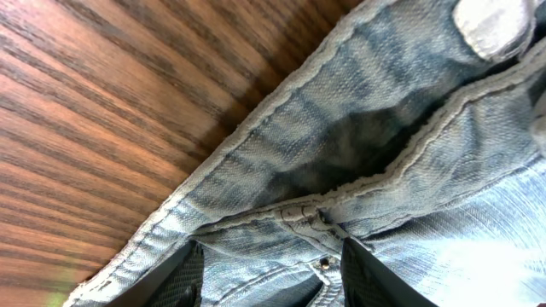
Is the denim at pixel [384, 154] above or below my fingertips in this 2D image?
The denim at pixel [384, 154] appears above the fingertips in the 2D image.
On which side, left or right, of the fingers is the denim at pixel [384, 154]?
Confirmed: right.
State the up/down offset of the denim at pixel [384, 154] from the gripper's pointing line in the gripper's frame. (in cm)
Roughly 4 centimetres up.
